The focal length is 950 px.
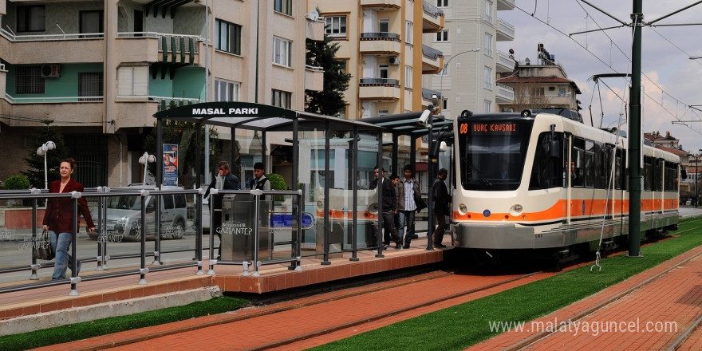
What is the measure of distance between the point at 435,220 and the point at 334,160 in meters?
7.63

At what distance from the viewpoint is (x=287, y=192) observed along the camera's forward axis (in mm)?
14758

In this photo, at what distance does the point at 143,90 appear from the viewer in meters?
43.7

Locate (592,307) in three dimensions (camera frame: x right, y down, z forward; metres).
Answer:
(3.51, 1.92, 13.77)

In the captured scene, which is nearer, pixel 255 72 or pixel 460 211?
pixel 460 211

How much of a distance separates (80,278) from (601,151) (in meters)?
15.4

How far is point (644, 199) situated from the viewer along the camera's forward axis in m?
29.3

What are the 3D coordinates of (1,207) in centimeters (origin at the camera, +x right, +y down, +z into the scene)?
(-404, 36, 1095)

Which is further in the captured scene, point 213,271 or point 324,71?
point 324,71

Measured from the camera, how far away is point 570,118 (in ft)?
73.9

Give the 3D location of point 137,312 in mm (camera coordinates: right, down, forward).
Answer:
(-2791, 1789, 12367)

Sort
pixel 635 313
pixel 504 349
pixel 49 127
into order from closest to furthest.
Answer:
pixel 504 349 < pixel 635 313 < pixel 49 127

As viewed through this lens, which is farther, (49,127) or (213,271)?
(49,127)

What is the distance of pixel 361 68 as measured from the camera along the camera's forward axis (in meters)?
65.9

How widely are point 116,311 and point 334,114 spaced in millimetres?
48458

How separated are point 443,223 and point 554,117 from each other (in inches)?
137

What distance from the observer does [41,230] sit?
38.4 feet

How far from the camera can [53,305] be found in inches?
434

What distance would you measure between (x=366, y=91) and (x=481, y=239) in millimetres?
46684

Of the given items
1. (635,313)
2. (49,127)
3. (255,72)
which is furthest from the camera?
(255,72)

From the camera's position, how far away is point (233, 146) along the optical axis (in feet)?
58.4

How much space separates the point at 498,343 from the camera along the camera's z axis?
10.8 m

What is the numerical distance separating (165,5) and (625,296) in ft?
112
